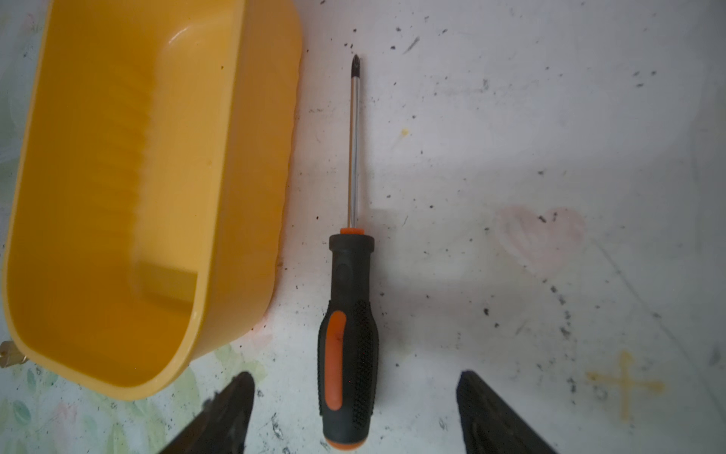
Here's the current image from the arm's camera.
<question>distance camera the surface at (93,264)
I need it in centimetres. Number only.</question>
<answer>18.2</answer>
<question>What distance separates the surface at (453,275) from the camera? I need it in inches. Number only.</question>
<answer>5.2</answer>
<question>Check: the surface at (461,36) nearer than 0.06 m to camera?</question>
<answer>No.</answer>
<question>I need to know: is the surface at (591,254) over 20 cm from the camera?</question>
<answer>No.</answer>
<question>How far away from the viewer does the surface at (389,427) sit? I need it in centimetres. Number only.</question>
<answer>13.8</answer>
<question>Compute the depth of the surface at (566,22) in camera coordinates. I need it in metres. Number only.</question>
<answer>0.125</answer>
